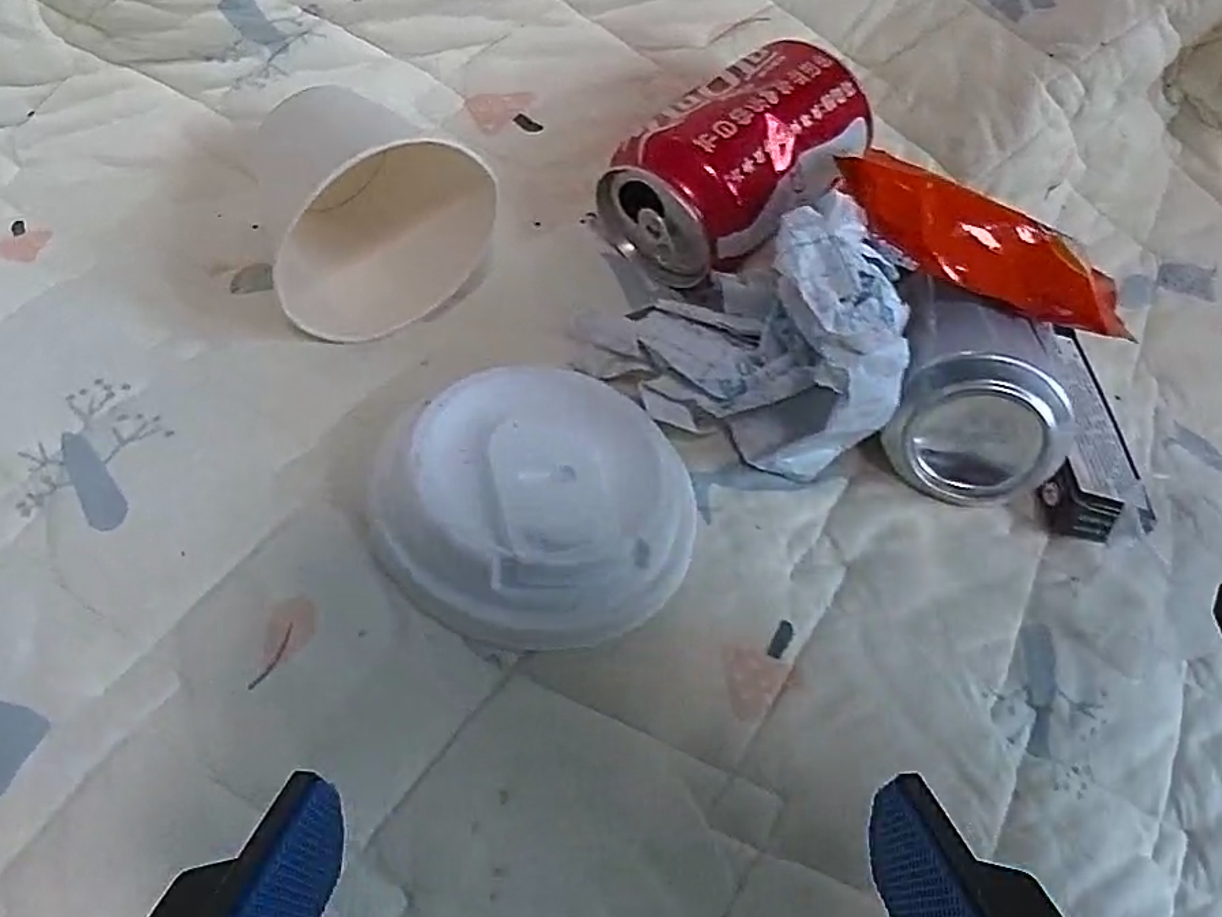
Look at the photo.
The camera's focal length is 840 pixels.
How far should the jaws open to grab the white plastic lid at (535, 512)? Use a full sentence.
In reality, the white plastic lid at (535, 512) is 9.1 cm wide.
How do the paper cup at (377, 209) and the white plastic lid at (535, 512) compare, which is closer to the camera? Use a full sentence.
Looking at the paper cup at (377, 209) and the white plastic lid at (535, 512), what sits nearer the lens is the white plastic lid.
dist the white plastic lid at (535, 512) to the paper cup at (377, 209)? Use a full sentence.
The estimated distance from the paper cup at (377, 209) to the white plastic lid at (535, 512) is 15.6 cm.
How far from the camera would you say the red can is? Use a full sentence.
Seen from the camera, the red can lies at a depth of 26.3 cm.
